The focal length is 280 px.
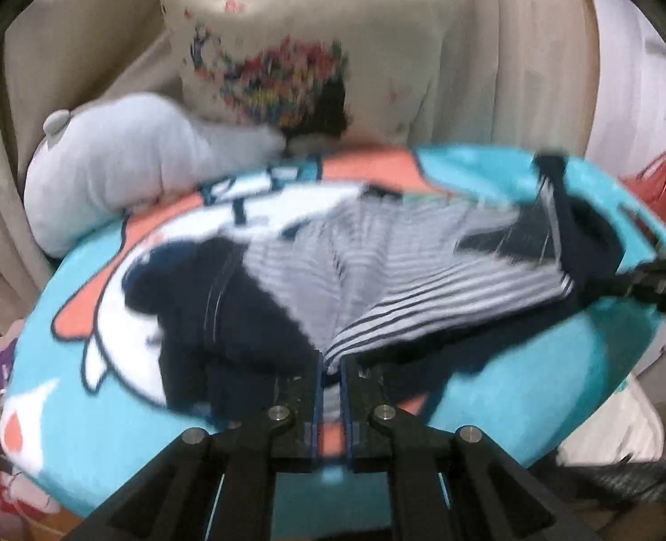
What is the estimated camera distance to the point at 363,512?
89 mm

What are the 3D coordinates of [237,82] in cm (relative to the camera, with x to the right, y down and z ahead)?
(-11.0, -22.3, 25.4)

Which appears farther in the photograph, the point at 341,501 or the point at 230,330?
the point at 230,330

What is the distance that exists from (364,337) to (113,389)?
182 millimetres

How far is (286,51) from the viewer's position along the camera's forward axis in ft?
0.744

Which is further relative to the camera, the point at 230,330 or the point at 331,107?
the point at 331,107

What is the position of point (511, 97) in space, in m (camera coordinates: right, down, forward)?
(0.328, -0.325, 0.353)

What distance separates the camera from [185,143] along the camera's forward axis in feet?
0.927

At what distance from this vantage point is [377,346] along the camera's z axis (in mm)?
128

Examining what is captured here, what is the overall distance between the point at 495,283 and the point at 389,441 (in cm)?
12.6

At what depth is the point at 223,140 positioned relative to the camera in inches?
12.40

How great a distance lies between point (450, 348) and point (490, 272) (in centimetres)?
5.6

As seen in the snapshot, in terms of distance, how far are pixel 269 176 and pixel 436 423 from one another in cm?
32.5

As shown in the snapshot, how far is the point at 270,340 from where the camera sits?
0.131m

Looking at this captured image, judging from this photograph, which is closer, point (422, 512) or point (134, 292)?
point (422, 512)

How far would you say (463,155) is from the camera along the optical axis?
1.189ft

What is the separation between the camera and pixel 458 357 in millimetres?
137

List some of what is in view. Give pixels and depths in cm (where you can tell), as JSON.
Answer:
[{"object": "cream floral pillow", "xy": [288, 51], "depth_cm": 22.7}, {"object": "turquoise cartoon blanket", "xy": [109, 433]}, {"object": "white plush cushion", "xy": [131, 154], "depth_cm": 25.0}]
